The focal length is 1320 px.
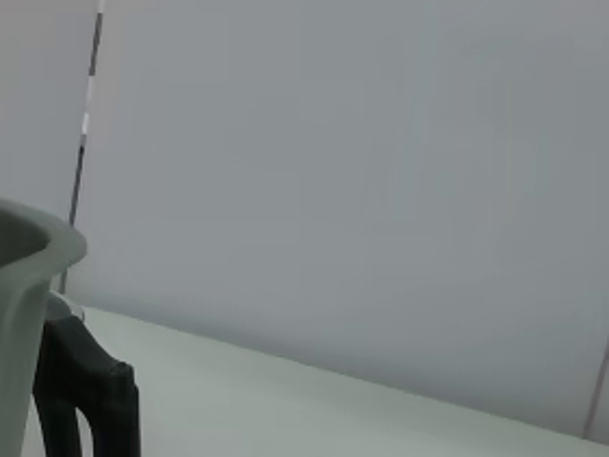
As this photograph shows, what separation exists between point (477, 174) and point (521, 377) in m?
0.145

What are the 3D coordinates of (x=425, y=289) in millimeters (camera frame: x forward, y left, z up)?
(913, -84, -42)

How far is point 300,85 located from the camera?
2.974 ft

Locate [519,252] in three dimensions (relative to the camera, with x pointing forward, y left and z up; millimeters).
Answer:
(894, -145, -16)

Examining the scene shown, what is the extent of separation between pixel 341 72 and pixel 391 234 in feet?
0.378

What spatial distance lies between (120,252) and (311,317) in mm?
148

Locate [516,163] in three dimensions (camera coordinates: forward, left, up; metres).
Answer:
(0.884, -0.141, 0.043)

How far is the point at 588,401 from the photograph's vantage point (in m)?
0.902

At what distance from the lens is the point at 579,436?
35.75 inches

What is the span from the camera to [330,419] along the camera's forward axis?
0.827 metres

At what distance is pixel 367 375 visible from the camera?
3.060ft

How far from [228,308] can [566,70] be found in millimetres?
286

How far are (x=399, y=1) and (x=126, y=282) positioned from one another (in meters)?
0.280

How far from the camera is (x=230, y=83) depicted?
0.916 m

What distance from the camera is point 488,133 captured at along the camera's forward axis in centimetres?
88.5

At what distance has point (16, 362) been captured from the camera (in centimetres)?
32.2

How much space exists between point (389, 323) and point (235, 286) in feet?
0.373

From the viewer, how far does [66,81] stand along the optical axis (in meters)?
0.924
